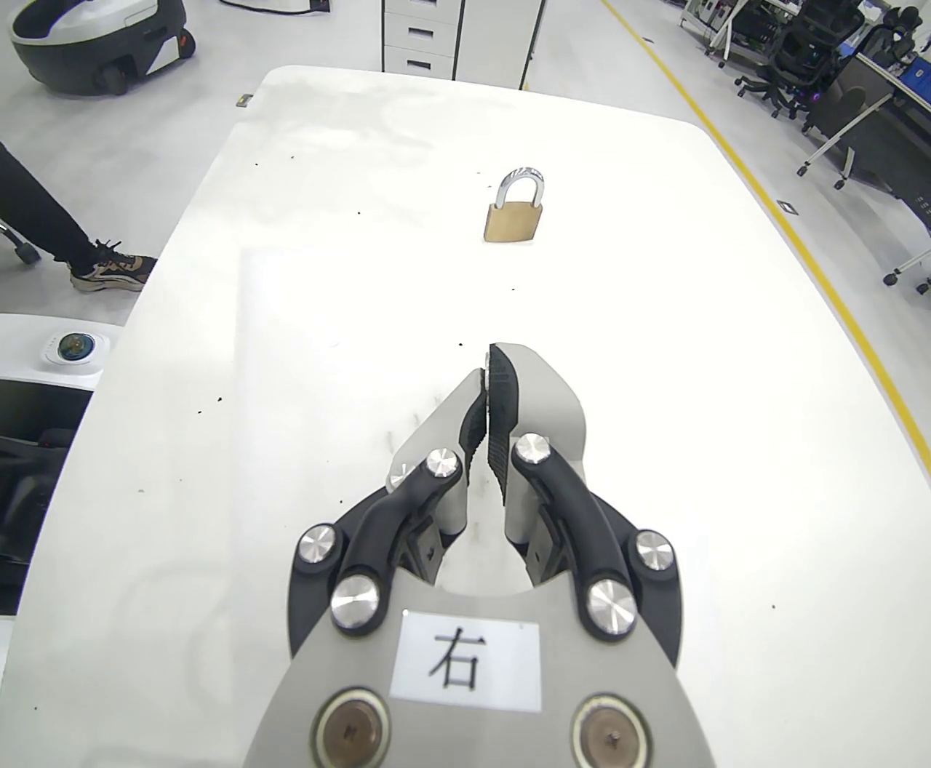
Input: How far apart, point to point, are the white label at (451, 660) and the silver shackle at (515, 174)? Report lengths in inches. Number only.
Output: 10.8
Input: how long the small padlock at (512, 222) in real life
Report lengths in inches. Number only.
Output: 2.3
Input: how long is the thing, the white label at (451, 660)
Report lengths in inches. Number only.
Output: 0.8
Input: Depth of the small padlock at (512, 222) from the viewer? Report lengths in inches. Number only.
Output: 11.1
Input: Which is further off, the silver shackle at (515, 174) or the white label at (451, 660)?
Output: silver shackle
